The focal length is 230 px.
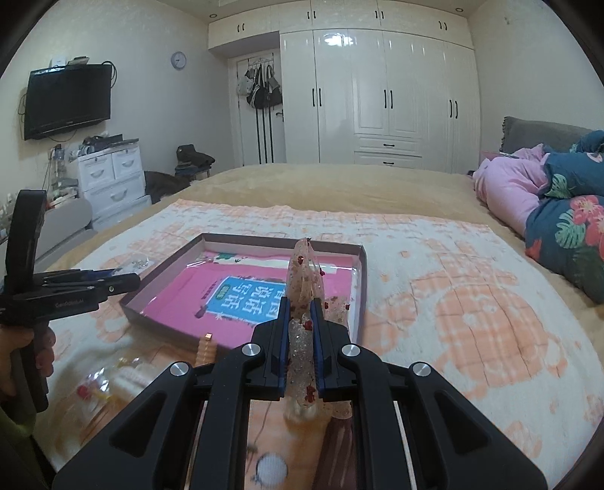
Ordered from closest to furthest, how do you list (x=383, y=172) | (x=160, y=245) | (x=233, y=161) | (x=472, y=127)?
(x=160, y=245) → (x=383, y=172) → (x=472, y=127) → (x=233, y=161)

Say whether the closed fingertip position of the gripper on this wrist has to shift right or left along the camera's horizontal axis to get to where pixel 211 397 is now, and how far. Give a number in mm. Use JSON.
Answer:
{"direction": "left", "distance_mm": 25}

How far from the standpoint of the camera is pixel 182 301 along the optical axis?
29.8cm

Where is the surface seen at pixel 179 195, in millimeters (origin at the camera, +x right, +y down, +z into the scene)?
(-550, -243, 942)

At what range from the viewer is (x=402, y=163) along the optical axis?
2.304 m

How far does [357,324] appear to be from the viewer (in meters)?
0.241

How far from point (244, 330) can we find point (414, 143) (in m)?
2.651

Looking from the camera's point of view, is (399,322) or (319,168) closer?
(399,322)

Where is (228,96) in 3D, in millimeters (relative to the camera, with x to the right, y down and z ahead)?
(-1056, -2268, 2806)

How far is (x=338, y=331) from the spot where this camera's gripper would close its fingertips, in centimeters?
4.3

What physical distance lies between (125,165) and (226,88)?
2.317 m

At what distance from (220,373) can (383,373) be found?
50mm

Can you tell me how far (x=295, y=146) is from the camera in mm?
2509

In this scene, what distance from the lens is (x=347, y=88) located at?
206.1 cm

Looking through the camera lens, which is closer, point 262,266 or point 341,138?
point 262,266

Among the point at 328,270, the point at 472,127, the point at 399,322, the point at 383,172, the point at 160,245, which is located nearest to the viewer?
the point at 399,322

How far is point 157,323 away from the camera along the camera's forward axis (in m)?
0.213

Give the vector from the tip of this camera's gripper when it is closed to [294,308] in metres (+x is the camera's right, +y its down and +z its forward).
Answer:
(-0.004, -0.003, -0.004)

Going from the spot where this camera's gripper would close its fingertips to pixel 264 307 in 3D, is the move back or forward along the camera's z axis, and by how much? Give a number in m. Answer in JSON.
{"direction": "forward", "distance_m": 0.159}

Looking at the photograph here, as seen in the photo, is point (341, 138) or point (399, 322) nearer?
point (399, 322)

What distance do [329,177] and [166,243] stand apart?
2.749 ft

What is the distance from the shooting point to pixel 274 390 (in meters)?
0.061

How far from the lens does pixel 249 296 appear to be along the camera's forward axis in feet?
1.004

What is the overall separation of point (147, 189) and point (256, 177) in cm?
96.7

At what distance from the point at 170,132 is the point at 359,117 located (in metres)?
2.048

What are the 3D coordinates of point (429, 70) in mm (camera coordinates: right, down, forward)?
(1448, -1983, 1692)

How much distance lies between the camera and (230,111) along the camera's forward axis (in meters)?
2.926
